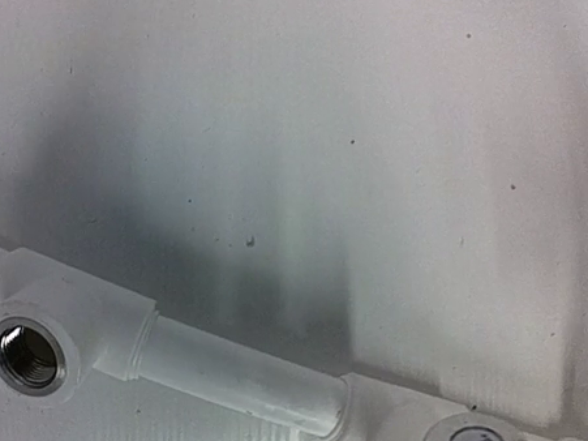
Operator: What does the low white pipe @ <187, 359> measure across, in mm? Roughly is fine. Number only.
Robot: 25
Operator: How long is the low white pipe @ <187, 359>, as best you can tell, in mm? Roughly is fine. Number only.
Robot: 81
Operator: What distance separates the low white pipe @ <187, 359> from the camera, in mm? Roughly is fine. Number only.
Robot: 165
